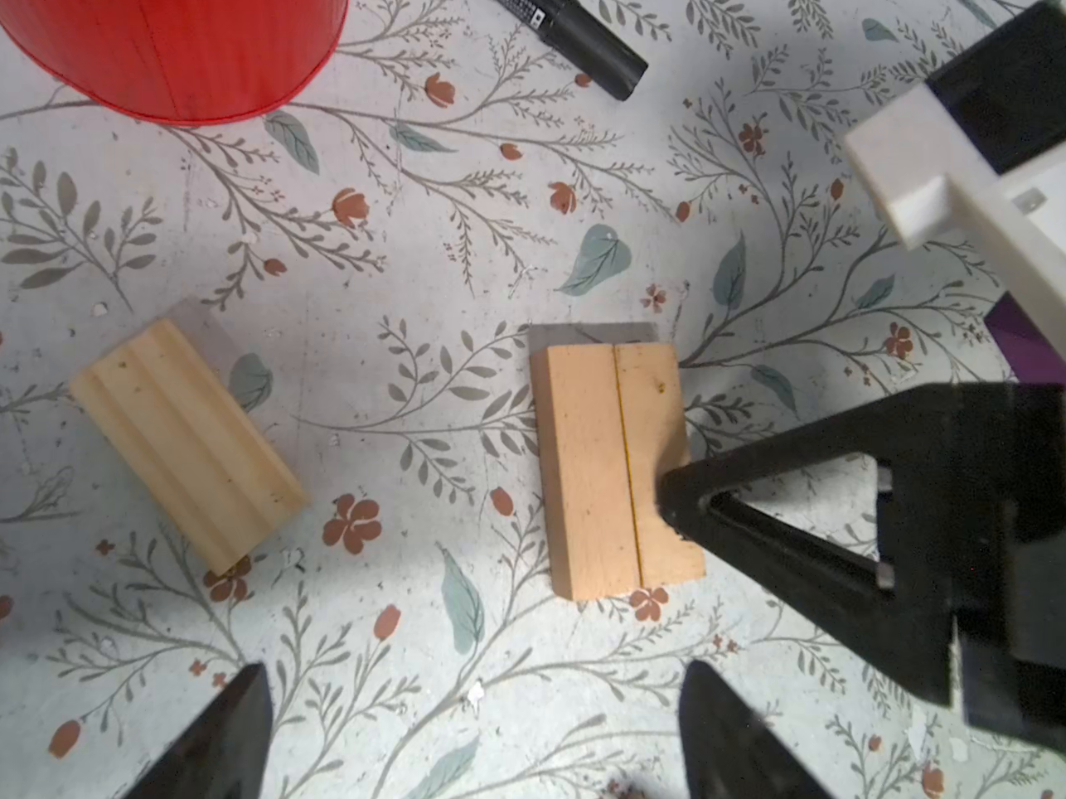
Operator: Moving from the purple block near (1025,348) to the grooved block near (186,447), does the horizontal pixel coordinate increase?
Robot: No
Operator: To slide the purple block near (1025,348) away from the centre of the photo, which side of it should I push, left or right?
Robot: Left
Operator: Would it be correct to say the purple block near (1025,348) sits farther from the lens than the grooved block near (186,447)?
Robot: Yes
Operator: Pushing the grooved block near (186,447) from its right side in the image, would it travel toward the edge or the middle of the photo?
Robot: The edge
